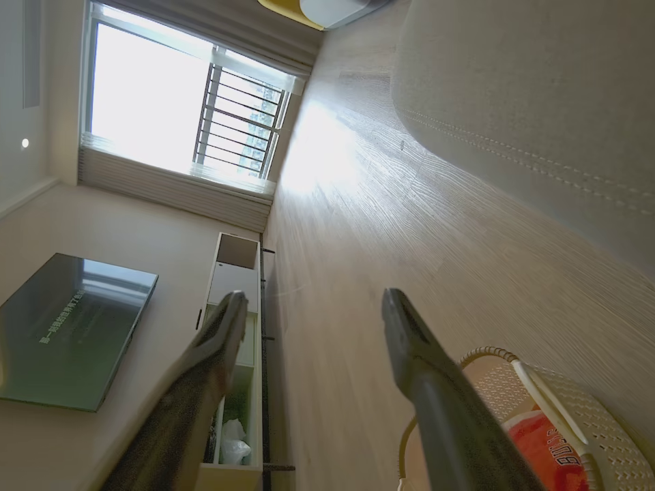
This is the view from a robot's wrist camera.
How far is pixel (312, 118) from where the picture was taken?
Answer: 104.7 in.
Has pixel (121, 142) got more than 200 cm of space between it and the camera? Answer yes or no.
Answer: Yes.
